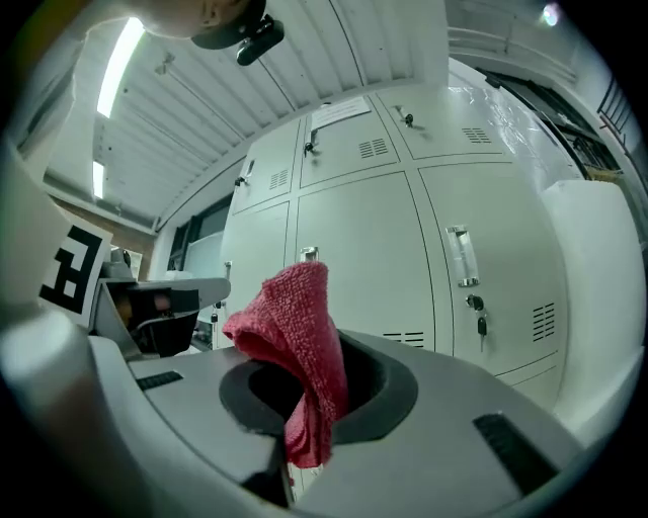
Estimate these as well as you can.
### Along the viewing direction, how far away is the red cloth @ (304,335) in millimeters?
Approx. 53 mm.

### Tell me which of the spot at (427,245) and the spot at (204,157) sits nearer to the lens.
The spot at (427,245).

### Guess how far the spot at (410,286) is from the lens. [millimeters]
Approx. 235 mm.

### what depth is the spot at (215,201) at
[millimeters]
Approx. 2310 mm.

